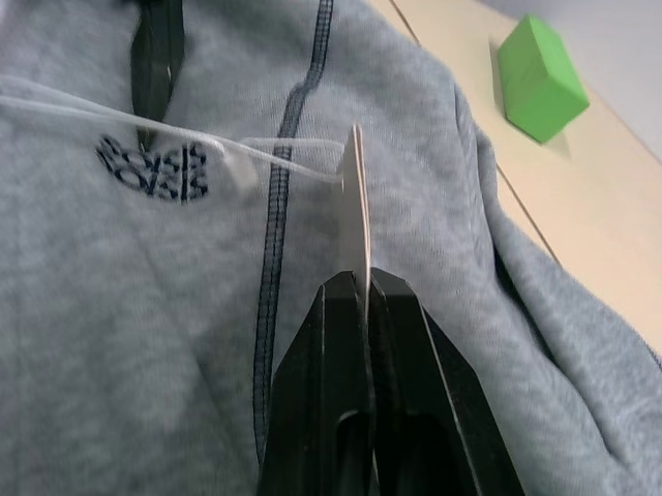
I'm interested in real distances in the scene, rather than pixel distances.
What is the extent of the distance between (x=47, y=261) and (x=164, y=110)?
0.077 meters

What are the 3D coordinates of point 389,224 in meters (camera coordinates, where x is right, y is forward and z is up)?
(0.019, 0.124, 0.007)

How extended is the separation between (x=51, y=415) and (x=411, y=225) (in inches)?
3.97

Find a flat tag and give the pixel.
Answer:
(356, 208)

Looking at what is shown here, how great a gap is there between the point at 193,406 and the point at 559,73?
1.184 feet

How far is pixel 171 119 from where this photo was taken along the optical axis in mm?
154

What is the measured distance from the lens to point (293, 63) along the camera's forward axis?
0.557 feet

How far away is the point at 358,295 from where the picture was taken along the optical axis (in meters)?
0.085

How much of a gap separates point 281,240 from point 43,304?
0.205 ft

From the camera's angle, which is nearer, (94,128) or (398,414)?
(398,414)

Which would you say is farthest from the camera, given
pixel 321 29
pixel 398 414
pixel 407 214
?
pixel 321 29

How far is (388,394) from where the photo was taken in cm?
6.3

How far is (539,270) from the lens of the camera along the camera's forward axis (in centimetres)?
16.7

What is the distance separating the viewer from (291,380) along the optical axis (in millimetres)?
65

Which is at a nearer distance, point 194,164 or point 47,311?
point 47,311

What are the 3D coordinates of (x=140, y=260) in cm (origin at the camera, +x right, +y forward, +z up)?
(-5.1, 11.1, -0.4)

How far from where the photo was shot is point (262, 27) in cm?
17.1

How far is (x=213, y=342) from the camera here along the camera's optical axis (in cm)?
10.5
